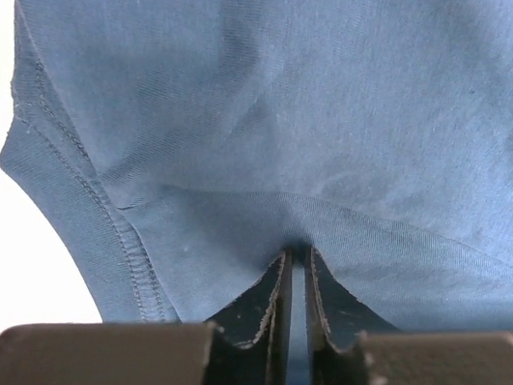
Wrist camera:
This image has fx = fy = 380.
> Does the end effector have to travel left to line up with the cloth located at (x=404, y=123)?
no
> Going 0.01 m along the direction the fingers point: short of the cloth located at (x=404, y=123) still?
yes
